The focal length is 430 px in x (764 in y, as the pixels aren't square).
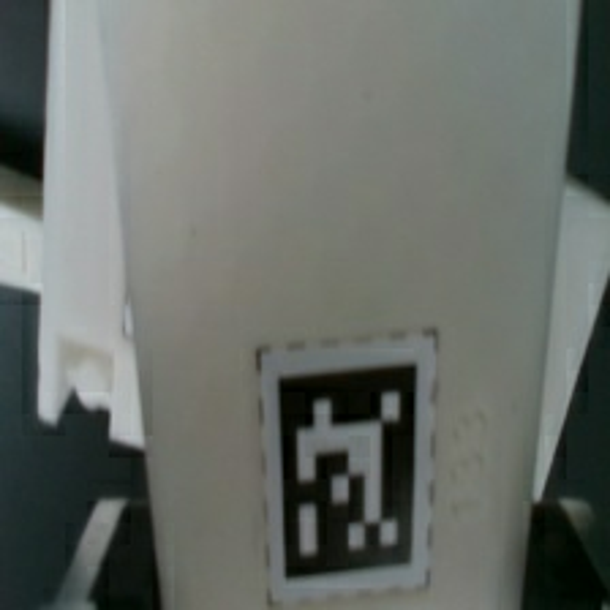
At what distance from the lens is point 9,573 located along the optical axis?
27.3cm

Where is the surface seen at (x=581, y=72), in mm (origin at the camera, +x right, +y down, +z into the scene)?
(133, -63, 211)

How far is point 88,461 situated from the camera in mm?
255

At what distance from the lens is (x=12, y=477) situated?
0.848 feet

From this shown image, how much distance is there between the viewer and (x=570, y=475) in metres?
0.26

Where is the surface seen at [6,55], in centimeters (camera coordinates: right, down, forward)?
(-14.1, -6.4, 20.0)

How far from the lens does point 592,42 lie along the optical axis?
0.21 m

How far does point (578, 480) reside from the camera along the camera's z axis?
0.26m

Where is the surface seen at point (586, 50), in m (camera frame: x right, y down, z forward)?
(0.135, -0.068, 0.209)

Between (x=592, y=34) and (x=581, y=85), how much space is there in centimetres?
1.4

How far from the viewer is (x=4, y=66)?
20.1 centimetres

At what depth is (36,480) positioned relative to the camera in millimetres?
258

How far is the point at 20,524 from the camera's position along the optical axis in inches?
10.44
